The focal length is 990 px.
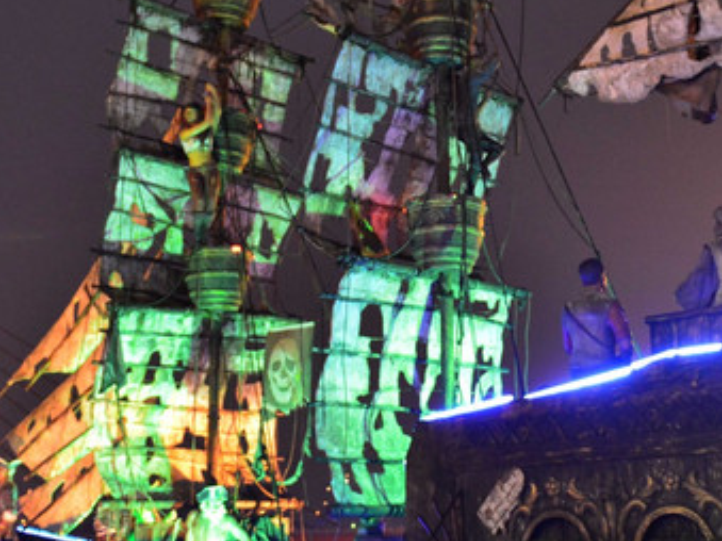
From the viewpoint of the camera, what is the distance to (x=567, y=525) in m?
9.80

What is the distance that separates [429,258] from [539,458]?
15.9 metres

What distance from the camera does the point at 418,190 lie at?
4107cm

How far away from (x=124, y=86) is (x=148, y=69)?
4.53ft

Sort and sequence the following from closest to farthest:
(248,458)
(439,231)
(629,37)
1. (629,37)
2. (439,231)
3. (248,458)

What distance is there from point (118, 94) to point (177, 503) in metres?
19.2

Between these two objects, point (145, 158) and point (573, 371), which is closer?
point (573, 371)

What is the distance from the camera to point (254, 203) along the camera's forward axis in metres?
49.6

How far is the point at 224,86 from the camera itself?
41550 millimetres

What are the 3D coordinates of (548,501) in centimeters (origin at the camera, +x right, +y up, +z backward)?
(192, -236, -1006)

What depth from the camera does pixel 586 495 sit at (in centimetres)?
967

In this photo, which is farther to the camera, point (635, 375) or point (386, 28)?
point (386, 28)

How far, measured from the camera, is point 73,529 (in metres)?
50.8

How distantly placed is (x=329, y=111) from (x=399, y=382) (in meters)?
11.2

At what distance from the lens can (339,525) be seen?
139ft

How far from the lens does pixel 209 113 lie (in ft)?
128

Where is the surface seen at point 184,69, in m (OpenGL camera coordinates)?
(-8.45, 9.85, -49.75)

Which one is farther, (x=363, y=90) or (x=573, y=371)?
(x=363, y=90)

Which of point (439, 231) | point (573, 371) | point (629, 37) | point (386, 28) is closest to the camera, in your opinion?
point (573, 371)

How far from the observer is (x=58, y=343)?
53571 mm

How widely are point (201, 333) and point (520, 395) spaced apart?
37808 mm

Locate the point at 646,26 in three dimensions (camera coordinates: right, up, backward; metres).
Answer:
(4.11, 3.53, -13.85)

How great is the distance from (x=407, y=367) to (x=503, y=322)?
15.9 feet
